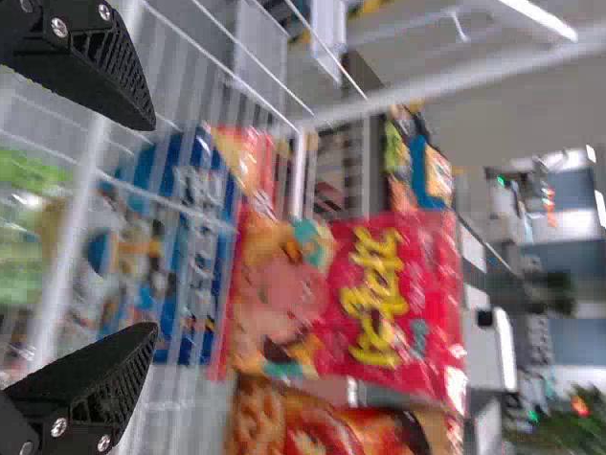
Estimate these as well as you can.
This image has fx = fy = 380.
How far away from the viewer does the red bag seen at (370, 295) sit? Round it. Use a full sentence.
The red bag seen at (370, 295) sits 12 inches from the camera.
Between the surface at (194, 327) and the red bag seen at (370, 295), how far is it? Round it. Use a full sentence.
A straight line from the red bag seen at (370, 295) to the surface at (194, 327) would be 8 inches long.
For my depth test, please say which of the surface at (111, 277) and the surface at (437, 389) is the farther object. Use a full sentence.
Looking at the surface at (111, 277) and the surface at (437, 389), the one further back is the surface at (111, 277).
